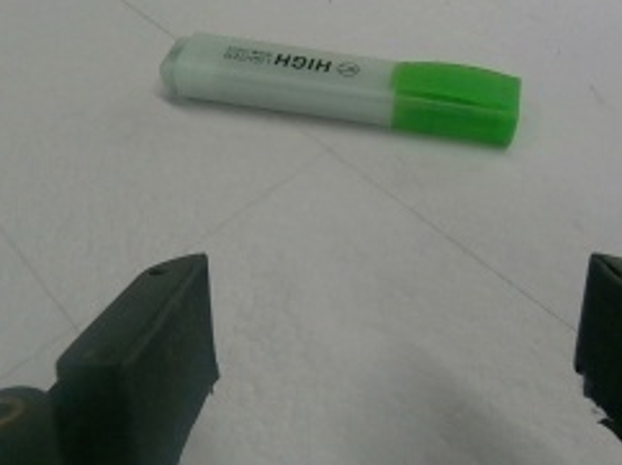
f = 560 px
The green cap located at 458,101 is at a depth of 17.6 centimeters.
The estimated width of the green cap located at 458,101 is 2.3 centimeters.
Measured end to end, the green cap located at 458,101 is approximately 4.0 centimeters.
